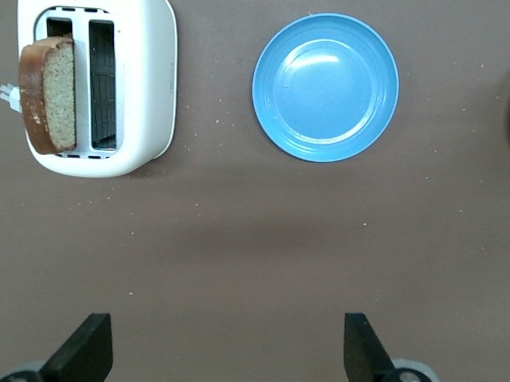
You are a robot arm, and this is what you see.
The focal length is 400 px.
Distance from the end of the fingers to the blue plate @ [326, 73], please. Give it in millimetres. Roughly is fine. Around 443 millimeters.
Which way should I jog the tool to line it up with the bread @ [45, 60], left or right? Left.
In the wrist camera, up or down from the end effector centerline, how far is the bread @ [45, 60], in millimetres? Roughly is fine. 142 millimeters up.
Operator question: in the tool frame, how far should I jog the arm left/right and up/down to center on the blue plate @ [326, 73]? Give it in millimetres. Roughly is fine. 110 millimeters right, 164 millimeters up.
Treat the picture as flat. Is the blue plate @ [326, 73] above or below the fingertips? Above.
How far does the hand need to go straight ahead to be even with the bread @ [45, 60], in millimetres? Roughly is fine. Around 180 millimeters.
